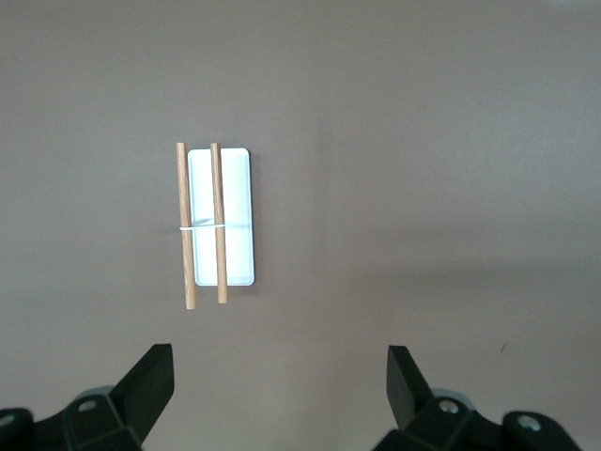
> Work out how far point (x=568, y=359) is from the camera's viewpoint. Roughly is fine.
Approx. 0.64 m.
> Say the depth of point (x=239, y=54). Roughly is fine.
Approx. 0.62 m.
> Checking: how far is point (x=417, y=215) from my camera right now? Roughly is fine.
Approx. 0.63 m.
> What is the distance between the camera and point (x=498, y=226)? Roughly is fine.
Approx. 0.63 m.
